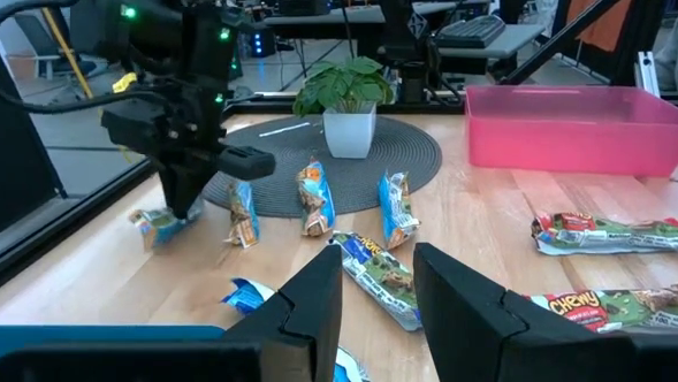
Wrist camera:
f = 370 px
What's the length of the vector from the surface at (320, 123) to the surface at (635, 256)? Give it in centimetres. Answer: Around 48 cm
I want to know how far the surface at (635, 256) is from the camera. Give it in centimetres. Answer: Around 33 cm
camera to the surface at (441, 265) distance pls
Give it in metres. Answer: Around 0.09 m
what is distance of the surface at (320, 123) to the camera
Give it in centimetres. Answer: Around 66 cm
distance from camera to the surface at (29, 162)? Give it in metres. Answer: Around 1.95 m
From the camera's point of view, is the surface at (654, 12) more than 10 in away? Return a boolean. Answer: True
